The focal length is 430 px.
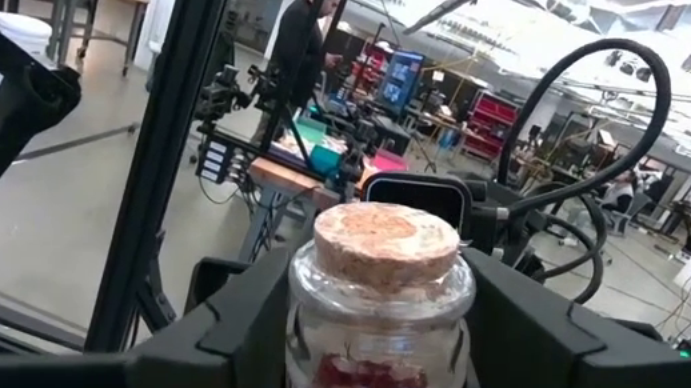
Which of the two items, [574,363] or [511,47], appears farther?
[511,47]

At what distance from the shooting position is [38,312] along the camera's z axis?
173.4 cm

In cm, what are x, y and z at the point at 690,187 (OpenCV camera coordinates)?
(397.1, -7.6, 503.1)

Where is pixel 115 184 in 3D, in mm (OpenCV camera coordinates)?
(-1598, -65, 2968)

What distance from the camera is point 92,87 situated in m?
4.596

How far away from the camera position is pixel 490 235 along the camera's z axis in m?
0.203

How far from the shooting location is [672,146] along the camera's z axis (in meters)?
5.104

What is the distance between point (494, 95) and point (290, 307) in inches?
224.73

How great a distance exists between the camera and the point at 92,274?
6.815 ft

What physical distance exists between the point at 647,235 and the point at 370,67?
3884 mm

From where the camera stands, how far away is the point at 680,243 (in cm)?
499.5

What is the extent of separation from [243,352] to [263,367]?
14 mm

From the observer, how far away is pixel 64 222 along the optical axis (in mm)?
2362

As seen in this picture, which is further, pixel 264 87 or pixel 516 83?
pixel 516 83

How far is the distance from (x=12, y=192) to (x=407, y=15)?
4.482m

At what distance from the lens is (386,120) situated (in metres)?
2.996

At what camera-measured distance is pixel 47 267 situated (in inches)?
78.56

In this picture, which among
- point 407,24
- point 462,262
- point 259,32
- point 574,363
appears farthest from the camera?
point 407,24

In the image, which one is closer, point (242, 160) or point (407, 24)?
point (242, 160)

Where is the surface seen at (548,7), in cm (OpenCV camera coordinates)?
(240.7, -221.0, 515.7)

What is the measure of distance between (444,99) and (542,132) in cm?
125.8

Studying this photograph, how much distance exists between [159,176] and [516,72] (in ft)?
18.475

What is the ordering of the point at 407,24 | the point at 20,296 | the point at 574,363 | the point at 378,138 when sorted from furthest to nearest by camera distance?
the point at 407,24
the point at 378,138
the point at 20,296
the point at 574,363
